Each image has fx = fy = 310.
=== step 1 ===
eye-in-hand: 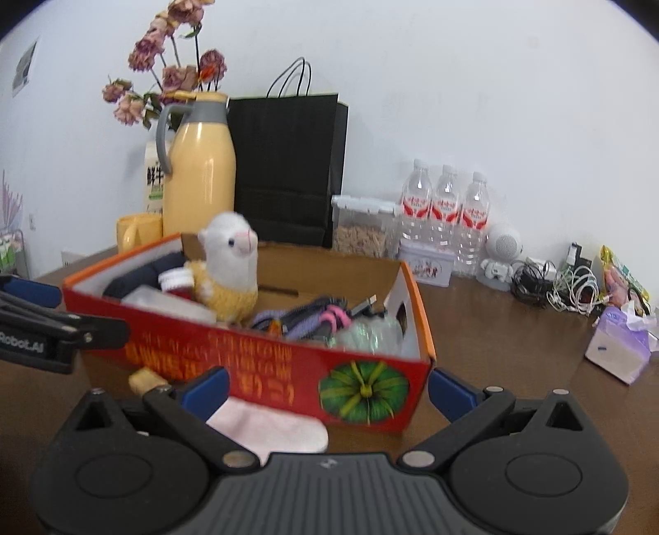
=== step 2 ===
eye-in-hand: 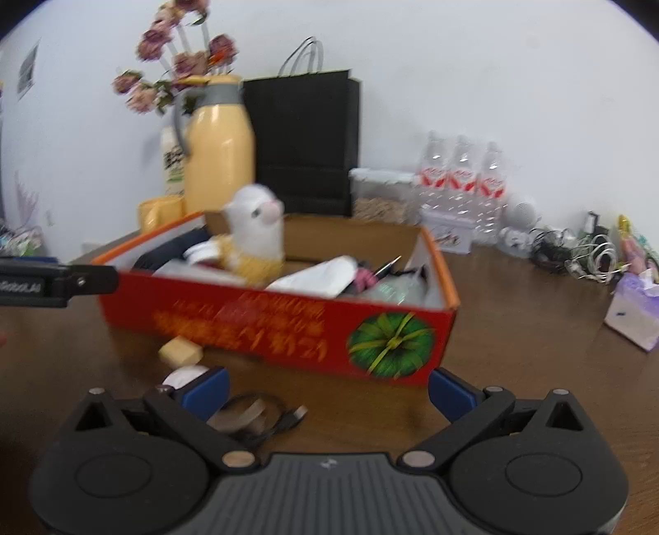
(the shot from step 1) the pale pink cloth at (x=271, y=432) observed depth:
18.1 centimetres
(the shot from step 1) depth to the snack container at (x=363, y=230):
53.6 centimetres
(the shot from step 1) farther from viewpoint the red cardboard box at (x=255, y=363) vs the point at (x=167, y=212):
The point at (x=167, y=212)
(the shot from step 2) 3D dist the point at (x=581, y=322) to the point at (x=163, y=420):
46.6 centimetres
